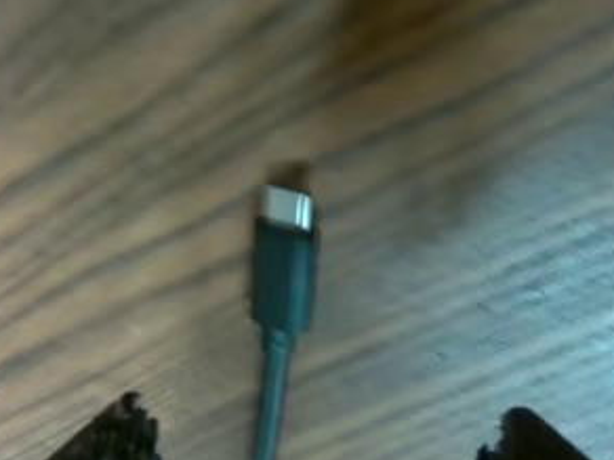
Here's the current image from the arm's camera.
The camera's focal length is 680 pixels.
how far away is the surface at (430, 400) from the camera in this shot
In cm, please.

Looks like 13.8 centimetres.

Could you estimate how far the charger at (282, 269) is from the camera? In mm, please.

About 126 millimetres.

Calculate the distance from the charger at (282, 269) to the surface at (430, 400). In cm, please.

4.1 centimetres or so.

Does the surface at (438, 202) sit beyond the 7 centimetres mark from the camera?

Yep

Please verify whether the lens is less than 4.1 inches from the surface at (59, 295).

Nope

